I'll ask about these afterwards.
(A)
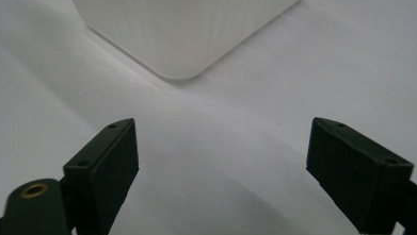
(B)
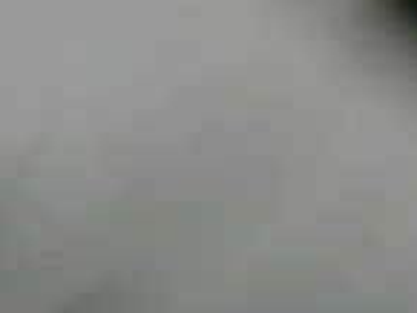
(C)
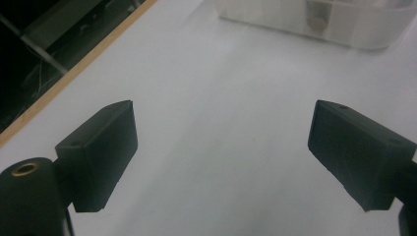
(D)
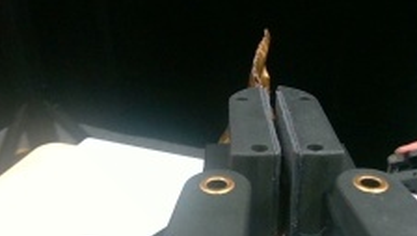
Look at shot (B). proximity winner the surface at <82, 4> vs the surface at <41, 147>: the surface at <41, 147>
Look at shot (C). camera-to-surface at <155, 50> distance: 0.314 meters
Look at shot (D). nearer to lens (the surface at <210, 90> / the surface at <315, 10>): the surface at <315, 10>
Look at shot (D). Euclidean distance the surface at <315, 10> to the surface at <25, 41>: 0.930 meters
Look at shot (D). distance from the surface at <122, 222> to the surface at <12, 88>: 1.213 meters
